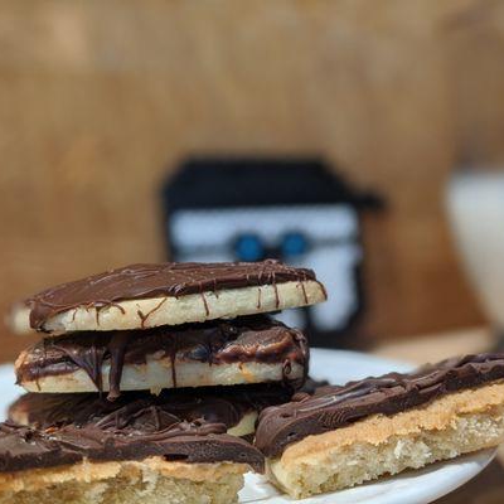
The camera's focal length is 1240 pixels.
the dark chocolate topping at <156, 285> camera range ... 0.264 meters
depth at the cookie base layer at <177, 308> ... 0.262 meters
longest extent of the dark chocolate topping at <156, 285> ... 0.063 meters
